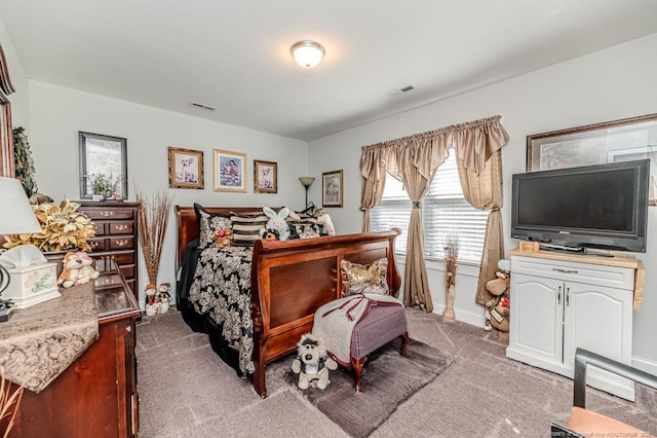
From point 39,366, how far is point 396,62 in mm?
2827

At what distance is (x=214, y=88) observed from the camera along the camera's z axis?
3.00 metres

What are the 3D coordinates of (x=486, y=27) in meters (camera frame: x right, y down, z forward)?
(1.11, -1.35, 2.01)

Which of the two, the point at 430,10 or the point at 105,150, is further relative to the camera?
the point at 105,150

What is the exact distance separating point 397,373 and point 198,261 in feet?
7.30

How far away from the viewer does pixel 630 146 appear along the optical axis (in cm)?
221

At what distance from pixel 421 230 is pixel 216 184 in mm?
2908

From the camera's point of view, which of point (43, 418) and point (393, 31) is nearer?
point (43, 418)

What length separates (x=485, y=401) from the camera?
1.87 meters

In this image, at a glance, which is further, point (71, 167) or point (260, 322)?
point (71, 167)

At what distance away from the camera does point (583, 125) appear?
7.95 ft

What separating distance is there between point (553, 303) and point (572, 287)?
185 mm

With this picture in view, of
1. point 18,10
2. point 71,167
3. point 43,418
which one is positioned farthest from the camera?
point 71,167

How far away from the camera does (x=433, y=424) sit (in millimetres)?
1684

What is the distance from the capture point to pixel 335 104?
3.44 m

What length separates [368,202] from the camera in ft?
13.5

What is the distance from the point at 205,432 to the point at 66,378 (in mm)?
958

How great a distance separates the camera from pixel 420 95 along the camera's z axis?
318 centimetres

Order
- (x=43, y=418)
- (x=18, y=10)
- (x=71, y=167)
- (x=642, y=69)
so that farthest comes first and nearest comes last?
1. (x=71, y=167)
2. (x=642, y=69)
3. (x=18, y=10)
4. (x=43, y=418)

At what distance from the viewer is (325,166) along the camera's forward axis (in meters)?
4.86

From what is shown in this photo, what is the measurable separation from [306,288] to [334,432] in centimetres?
95

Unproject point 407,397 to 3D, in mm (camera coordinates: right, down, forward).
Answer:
(528, 1198, 1914)

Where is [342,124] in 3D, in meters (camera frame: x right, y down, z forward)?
(0.21, -1.40, 4.24)
